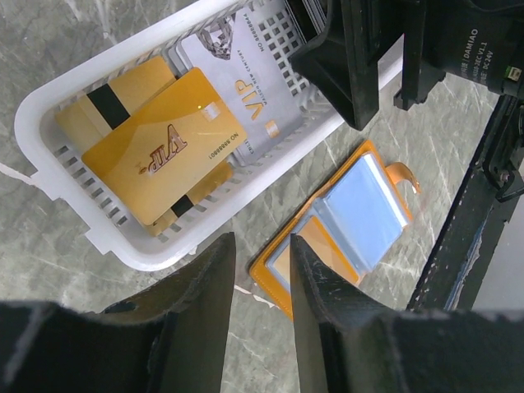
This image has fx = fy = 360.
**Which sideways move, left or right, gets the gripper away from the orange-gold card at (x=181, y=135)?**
right

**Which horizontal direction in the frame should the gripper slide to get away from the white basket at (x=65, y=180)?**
right

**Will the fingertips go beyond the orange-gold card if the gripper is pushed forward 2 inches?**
no

